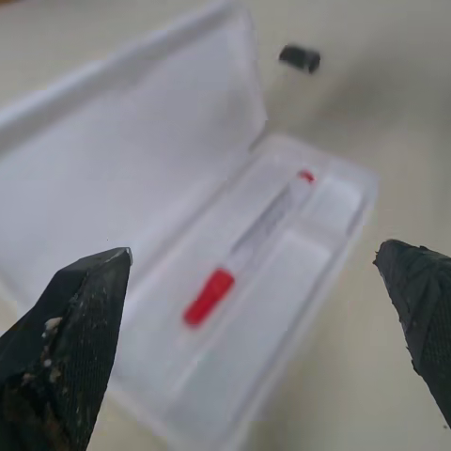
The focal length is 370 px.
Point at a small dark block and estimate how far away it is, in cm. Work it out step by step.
Pixel: (299, 58)
Edge pixels: (281, 51), (319, 64)
Span in the image = sqrt((319 - 281)^2 + (64 - 51)^2) = 40 px
Actual span ≈ 4.1 cm
Distance = focal length * actual span / span in the image = 370 * 4.1 / 40 = 37.9 cm
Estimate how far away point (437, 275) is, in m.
0.076
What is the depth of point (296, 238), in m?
0.222
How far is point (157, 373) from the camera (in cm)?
17.0
